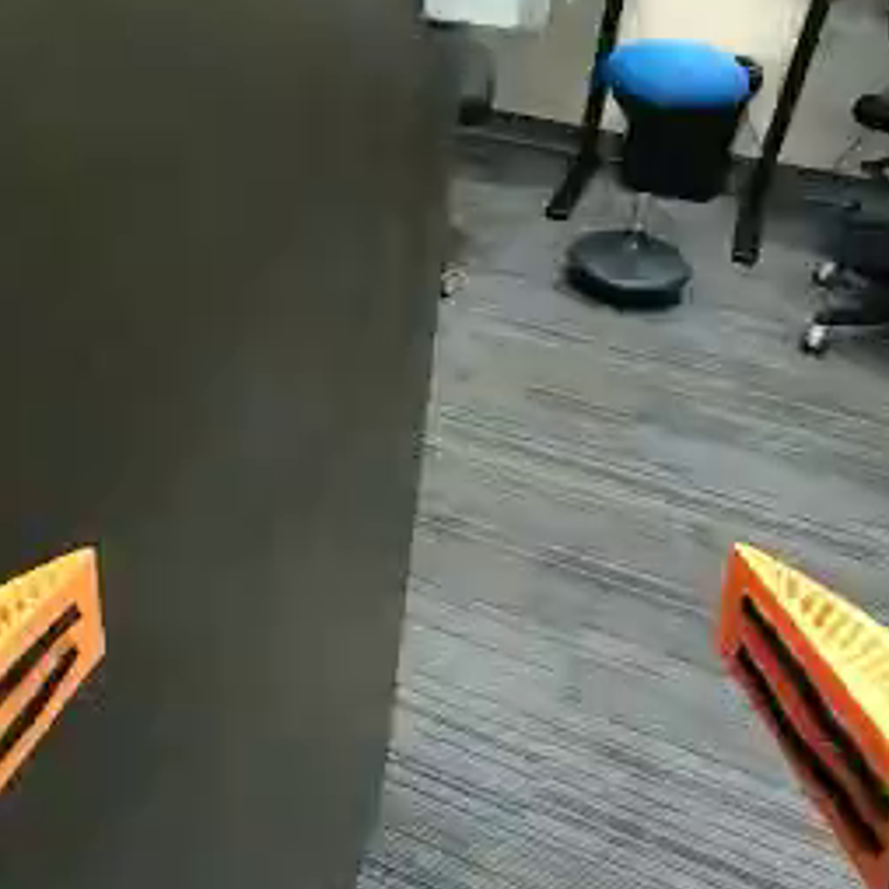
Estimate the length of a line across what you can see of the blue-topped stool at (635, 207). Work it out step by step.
Actual span ≈ 60.0 cm
Endpoints: (604, 298), (692, 43)
Apparent span = √((692 - 604)² + (298 - 43)²) = 270 px
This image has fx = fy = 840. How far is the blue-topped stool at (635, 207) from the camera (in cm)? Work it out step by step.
Depth = focal length × actual span / apparent span = 840 × 60.0 / 270 = 186.7 cm
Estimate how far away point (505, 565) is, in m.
1.40
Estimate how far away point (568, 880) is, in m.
1.00
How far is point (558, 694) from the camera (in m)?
1.21
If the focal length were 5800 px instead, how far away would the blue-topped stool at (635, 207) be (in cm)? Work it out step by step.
Depth = focal length × actual span / apparent span = 5800 × 60.0 / 270 = 1288.9 cm
